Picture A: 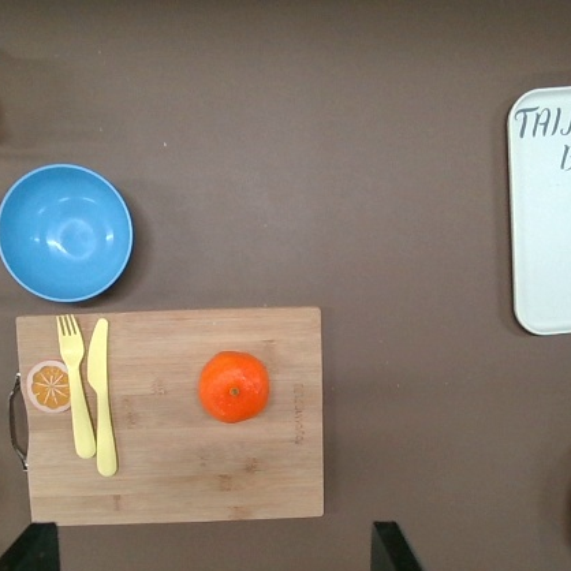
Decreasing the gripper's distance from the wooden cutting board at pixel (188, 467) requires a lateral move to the left.
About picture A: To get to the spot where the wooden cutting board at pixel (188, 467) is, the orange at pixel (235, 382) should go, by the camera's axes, 2.1 inches to the left, 4.0 inches down and 2.6 inches forward.
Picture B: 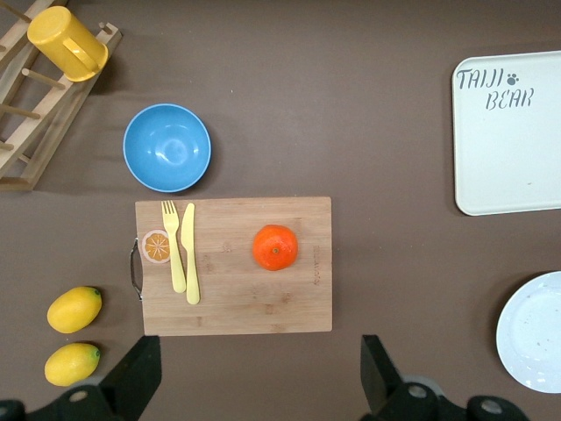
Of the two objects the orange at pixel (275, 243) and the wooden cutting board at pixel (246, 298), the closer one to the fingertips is the orange.
